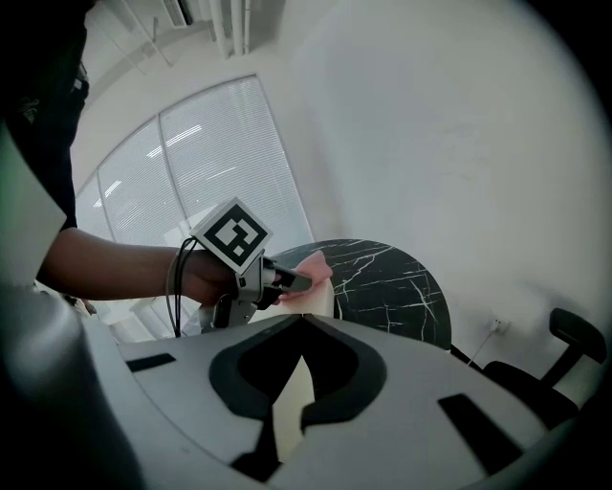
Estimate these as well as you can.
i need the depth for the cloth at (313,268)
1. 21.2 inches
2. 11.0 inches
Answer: 2
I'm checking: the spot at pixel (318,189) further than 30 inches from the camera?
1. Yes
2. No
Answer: 1
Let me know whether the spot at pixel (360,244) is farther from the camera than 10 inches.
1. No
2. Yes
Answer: 2
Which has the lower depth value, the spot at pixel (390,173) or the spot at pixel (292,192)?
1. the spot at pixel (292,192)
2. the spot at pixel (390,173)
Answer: 2
